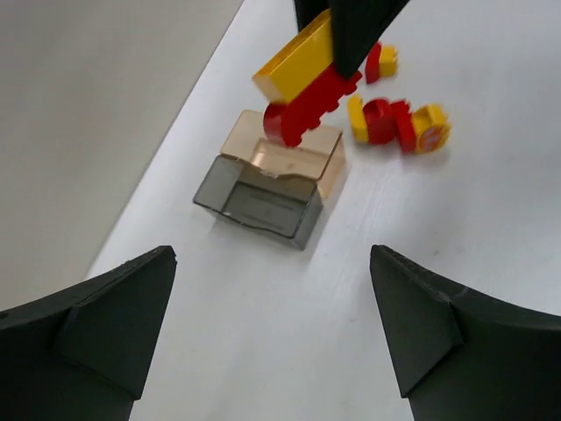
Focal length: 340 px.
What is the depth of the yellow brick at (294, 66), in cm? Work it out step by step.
Real size ≈ 5.0 cm
Endpoints: (265, 95), (330, 33)
Size in the image = sqrt((330 - 265)^2 + (95 - 33)^2) = 90 px
Distance = focal length * real size / size in the image = 340 * 5.0 / 90 = 18.9 cm
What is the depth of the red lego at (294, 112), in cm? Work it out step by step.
Real size ≈ 5.5 cm
Endpoints: (269, 138), (337, 72)
Size in the image = sqrt((337 - 269)^2 + (138 - 72)^2) = 95 px
Distance = focal length * real size / size in the image = 340 * 5.5 / 95 = 19.7 cm
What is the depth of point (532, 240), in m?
0.391
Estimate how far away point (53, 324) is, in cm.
7.3
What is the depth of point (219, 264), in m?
0.494
